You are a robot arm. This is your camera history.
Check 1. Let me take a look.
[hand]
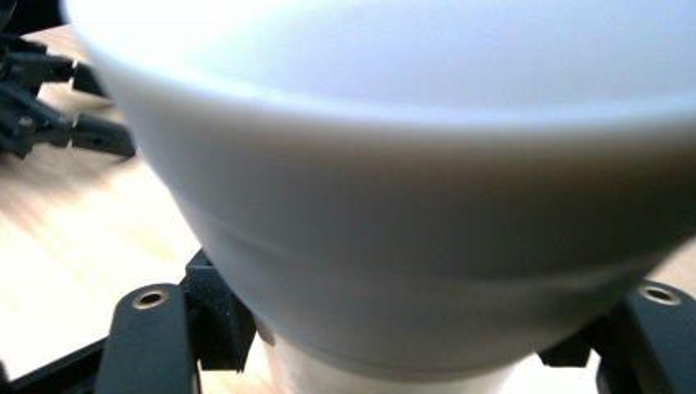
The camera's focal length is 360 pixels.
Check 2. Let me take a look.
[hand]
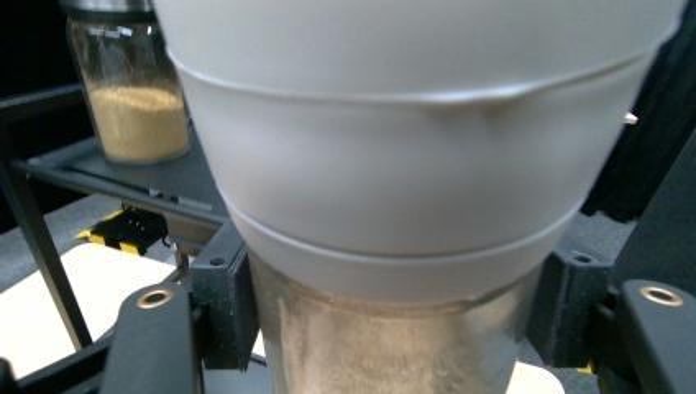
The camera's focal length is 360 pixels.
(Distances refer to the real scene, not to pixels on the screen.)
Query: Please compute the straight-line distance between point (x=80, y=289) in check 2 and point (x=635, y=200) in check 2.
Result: 253.6cm
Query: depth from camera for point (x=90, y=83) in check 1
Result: 26.4cm
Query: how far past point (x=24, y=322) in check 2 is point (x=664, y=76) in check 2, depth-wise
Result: 130.2cm
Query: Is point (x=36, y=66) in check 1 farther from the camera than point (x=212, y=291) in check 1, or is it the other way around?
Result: point (x=36, y=66) in check 1
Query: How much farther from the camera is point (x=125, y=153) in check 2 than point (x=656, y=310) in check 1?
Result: 19.2cm
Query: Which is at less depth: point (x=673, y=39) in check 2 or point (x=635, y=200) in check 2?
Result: point (x=673, y=39) in check 2
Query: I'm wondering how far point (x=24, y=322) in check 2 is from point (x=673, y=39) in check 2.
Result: 249.2cm
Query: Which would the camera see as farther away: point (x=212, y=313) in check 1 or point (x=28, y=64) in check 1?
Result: point (x=28, y=64) in check 1
